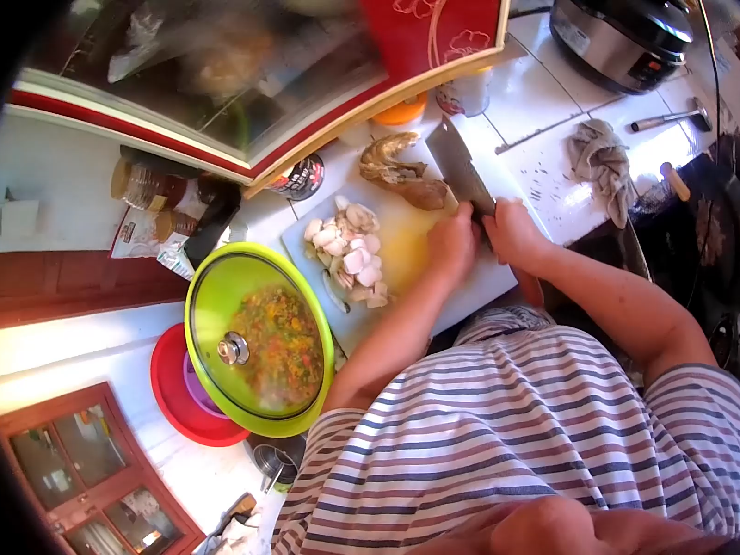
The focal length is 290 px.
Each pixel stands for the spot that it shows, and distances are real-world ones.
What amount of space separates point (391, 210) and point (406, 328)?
0.733 feet

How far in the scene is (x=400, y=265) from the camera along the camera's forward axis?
0.470 metres

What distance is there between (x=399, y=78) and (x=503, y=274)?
358 millimetres

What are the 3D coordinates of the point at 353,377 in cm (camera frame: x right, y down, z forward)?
(-2.1, 12.0, 32.9)

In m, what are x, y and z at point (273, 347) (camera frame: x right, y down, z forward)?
(-0.186, 0.131, 0.508)

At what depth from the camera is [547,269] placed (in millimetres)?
287

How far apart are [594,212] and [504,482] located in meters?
0.479

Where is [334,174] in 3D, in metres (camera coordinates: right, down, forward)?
(-0.070, -0.191, 0.506)

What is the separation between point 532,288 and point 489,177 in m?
0.209

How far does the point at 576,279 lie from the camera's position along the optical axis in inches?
10.25

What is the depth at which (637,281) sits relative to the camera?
19.8 centimetres

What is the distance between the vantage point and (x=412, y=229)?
46.8 cm

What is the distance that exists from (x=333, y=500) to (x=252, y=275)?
49.6 cm

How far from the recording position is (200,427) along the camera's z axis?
1309mm

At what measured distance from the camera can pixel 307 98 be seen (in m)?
0.327

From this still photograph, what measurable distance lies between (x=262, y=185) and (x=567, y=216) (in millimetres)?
508

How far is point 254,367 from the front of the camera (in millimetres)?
538

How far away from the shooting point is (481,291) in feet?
1.465
